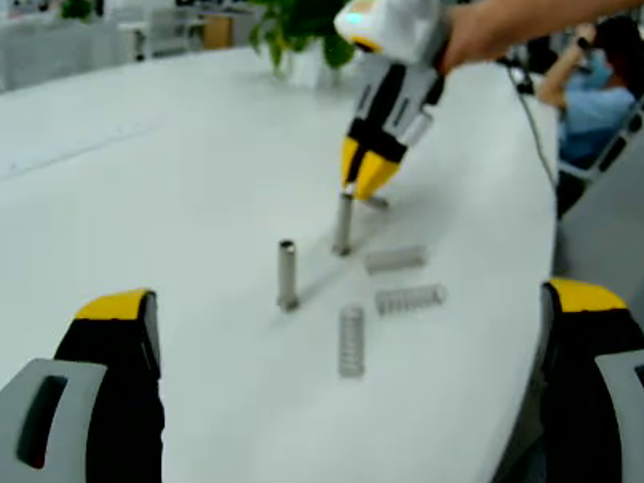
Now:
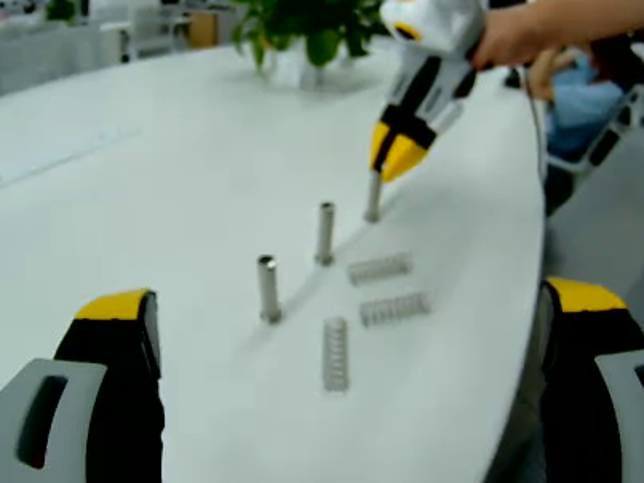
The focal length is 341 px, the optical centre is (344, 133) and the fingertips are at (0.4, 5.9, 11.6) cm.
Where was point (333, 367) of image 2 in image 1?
[347, 354]
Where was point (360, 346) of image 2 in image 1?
[375, 334]
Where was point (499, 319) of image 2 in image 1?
[510, 312]
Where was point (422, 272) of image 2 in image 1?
[437, 265]
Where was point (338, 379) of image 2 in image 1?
[353, 366]
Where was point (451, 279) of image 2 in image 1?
[464, 272]
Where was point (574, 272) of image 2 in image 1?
[582, 273]
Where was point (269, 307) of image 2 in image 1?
[286, 293]
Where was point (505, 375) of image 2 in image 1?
[515, 366]
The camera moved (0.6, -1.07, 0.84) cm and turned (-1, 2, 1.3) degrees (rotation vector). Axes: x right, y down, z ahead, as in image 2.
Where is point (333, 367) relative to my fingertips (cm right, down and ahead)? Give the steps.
Same point in image 1: (347, 354)
Lens distortion: too large to triangulate
Estimated depth ≈ 18.1 cm
Right of the camera ≈ -0.7 cm
Down from the camera ≈ 15.0 cm
From the fingertips = (right, down, depth) - fingertips = (-0.7, 15.0, 18.1) - (0.4, 5.9, 11.6) = (-1.1, 9.1, 6.5) cm
Between the fingers? no
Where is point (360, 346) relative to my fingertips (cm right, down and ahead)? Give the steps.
Same point in image 1: (375, 334)
Lens distortion: too large to triangulate
Estimated depth ≈ 19.9 cm
Right of the camera ≈ 1.1 cm
Down from the camera ≈ 14.5 cm
From the fingertips = (right, down, depth) - fingertips = (1.1, 14.5, 19.9) - (0.4, 5.9, 11.6) = (0.7, 8.6, 8.3) cm
Between the fingers? no
